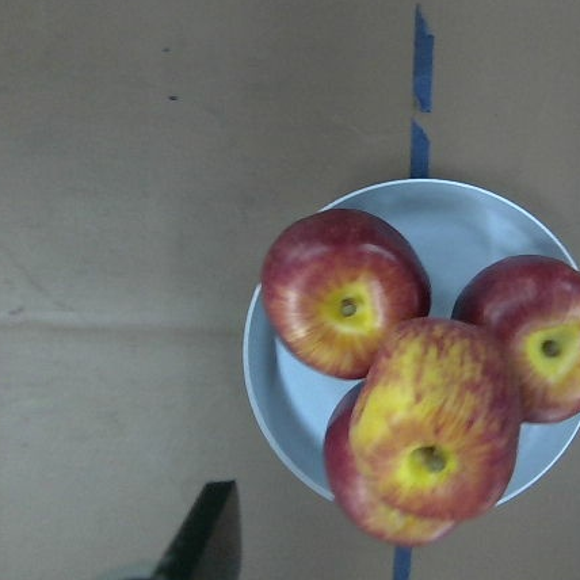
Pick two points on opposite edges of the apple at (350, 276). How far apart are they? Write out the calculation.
Real size ≈ 6.8 cm
Edges: (285, 342), (396, 231)
Size in the image = sqrt((396 - 285)^2 + (342 - 231)^2) = 157 px
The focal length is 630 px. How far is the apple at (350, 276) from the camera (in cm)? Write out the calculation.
Depth = focal length * real size / size in the image = 630 * 6.8 / 157 = 27.3 cm
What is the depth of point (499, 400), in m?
0.219
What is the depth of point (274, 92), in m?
0.319
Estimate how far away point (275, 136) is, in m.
0.322
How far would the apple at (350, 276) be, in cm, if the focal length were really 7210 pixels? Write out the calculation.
Depth = focal length * real size / size in the image = 7210 * 6.8 / 157 = 312.3 cm
